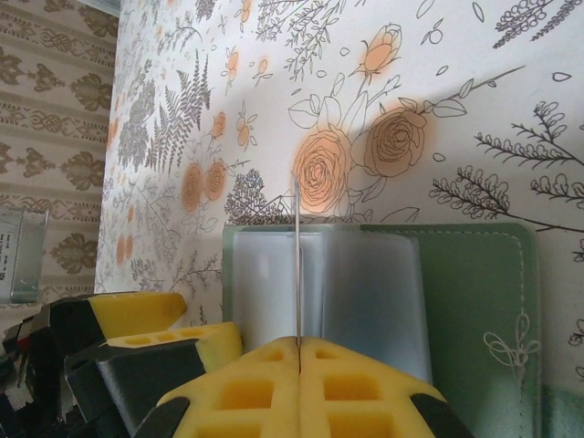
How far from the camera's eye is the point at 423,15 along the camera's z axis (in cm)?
12.7

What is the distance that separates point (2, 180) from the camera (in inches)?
21.16

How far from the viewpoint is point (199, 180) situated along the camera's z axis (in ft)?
0.881

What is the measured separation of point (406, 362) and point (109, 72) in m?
0.718

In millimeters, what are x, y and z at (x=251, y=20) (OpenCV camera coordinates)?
(-28, -128, 229)

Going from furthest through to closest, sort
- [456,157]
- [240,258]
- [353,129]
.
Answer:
1. [240,258]
2. [353,129]
3. [456,157]

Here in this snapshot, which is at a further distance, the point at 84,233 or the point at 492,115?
the point at 84,233

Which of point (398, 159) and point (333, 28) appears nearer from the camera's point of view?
point (398, 159)

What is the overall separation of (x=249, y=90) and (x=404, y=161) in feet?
0.425

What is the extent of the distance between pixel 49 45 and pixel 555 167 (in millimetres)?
739

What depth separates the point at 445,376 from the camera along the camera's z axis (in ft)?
0.348

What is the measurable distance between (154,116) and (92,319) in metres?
0.227

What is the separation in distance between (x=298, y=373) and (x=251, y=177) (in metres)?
0.152

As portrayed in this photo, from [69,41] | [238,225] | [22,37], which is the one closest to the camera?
[238,225]

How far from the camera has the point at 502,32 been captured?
0.346 feet

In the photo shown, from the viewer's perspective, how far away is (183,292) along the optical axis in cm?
27.3

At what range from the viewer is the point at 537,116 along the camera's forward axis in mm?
96

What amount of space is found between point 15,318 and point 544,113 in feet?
2.279

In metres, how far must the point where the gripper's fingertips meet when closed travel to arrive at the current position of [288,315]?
0.059

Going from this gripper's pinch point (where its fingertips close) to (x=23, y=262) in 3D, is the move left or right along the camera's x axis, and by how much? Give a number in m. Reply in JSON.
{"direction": "left", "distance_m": 0.120}

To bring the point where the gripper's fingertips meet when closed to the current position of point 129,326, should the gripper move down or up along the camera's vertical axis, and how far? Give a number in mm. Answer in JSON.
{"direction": "down", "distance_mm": 38}

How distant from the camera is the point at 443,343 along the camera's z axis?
4.20 inches

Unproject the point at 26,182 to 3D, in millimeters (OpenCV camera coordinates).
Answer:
(-424, -58, 556)

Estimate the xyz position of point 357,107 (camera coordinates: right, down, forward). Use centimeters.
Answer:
(2.6, -4.7, 14.9)

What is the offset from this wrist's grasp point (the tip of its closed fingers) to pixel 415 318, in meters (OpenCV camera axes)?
(0.035, -0.006, 0.012)

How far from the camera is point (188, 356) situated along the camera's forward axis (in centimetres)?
14.5

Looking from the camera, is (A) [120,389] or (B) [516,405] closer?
(B) [516,405]
